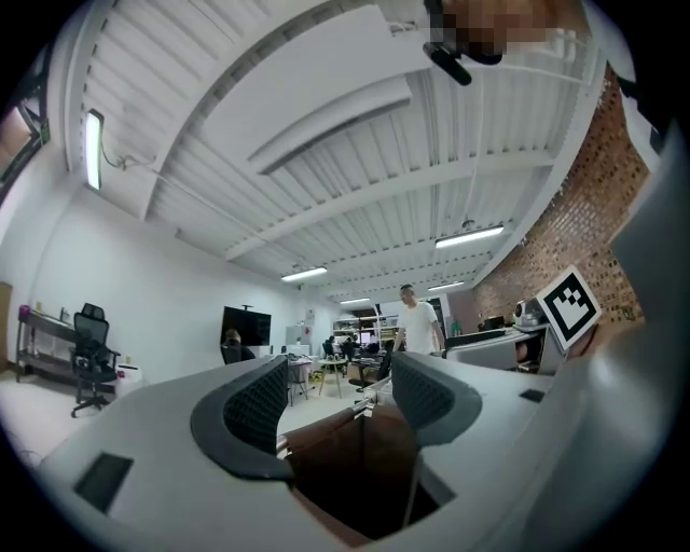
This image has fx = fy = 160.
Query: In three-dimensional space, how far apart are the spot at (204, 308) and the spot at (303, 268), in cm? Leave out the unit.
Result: 252.2
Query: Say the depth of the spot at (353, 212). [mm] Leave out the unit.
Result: 2435
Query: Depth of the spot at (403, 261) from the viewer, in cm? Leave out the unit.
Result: 411.8
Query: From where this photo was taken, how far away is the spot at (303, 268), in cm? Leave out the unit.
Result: 428.7
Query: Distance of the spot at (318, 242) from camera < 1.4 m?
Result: no
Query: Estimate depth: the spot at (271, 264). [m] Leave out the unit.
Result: 3.884
